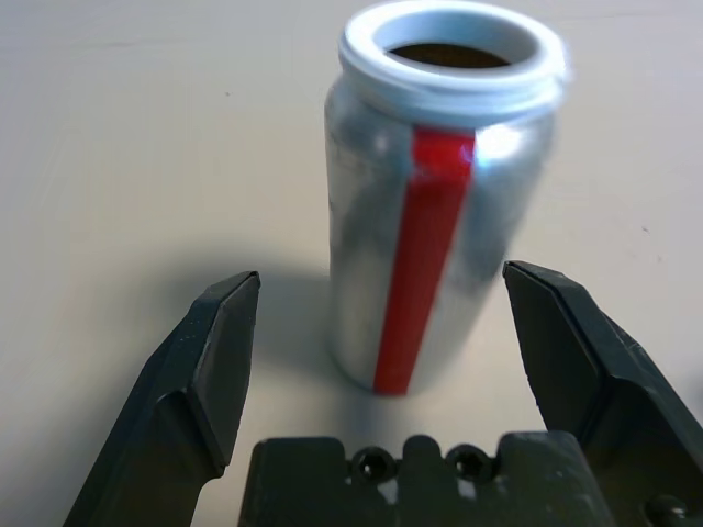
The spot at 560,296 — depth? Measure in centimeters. 10.0 centimeters
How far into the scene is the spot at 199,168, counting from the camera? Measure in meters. 0.223 meters
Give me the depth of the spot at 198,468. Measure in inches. 3.3 inches
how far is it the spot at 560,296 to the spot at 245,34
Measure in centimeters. 34.0 centimeters
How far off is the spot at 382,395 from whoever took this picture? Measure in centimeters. 14.7 centimeters
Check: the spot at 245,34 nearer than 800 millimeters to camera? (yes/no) yes
